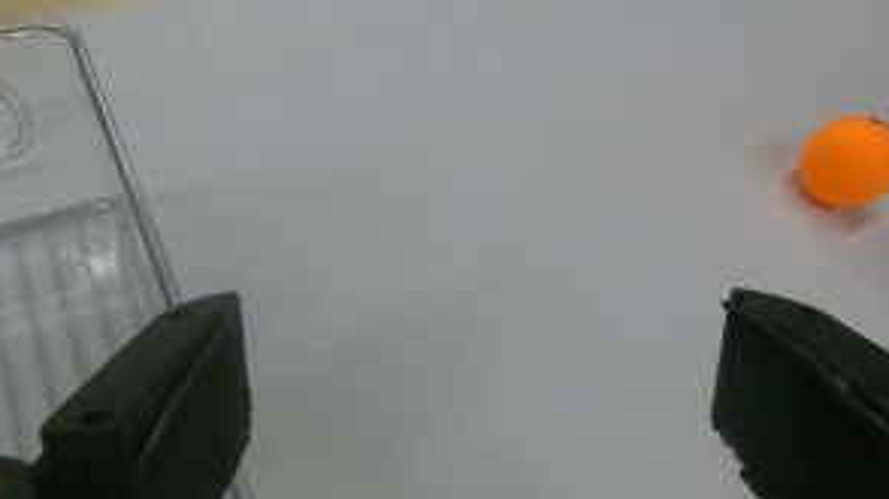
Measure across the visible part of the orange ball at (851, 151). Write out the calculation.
True size ≈ 3.8 cm
Endpoints: (851, 116), (851, 204)
Size in the image = 204 - 116 = 88 px
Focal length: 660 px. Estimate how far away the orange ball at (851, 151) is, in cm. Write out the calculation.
Depth = focal length × true size / size in the image = 660 × 3.8 / 88 = 28.5 cm
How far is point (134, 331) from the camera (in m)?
0.216
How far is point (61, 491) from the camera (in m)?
0.063
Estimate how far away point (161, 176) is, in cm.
25.4
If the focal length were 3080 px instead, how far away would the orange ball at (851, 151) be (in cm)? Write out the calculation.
Depth = focal length × true size / size in the image = 3080 × 3.8 / 88 = 133.0 cm
